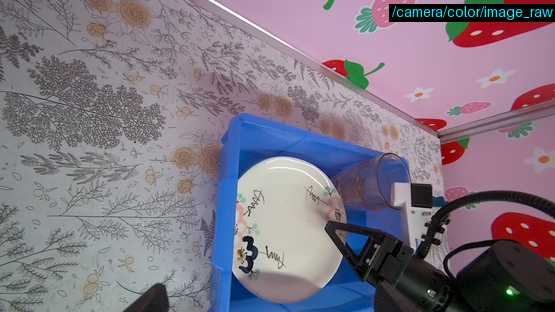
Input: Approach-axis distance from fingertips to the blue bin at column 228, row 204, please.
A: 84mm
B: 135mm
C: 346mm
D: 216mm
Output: B
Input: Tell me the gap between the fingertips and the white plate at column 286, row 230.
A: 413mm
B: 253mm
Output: B
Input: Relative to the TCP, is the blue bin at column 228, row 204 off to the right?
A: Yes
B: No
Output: B
